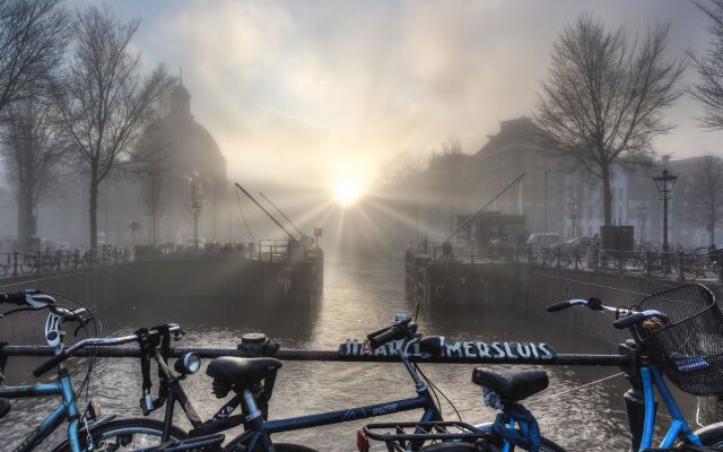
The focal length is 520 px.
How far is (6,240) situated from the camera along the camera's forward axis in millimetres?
48406

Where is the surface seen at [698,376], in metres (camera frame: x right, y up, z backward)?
(1.80, -0.81, -2.77)

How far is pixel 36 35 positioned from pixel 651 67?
89.4 feet

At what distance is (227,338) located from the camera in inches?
883

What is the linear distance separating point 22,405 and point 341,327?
14669mm

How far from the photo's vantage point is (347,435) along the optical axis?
6.99m

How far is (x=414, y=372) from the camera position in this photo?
113 inches

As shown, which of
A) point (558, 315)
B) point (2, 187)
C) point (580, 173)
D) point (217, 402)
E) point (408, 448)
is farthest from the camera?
point (2, 187)

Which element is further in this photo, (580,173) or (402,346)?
(580,173)

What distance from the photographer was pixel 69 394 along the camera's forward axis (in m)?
2.78

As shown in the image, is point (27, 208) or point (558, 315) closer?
point (558, 315)

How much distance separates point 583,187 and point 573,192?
160 centimetres

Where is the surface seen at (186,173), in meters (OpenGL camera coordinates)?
(-24.35, 7.33, -72.19)

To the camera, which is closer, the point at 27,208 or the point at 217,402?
the point at 217,402

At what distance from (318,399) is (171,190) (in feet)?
189

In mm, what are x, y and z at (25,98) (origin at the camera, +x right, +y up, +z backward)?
(-12901, 4878, -19859)

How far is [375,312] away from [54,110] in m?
20.3

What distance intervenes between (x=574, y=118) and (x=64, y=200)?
63.9m

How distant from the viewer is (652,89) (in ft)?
83.5

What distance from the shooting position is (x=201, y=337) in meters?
22.6

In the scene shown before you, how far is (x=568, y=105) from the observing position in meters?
27.0

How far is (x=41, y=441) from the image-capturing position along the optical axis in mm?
2766

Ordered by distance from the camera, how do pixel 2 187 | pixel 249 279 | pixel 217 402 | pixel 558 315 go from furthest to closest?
pixel 2 187 > pixel 249 279 > pixel 558 315 > pixel 217 402
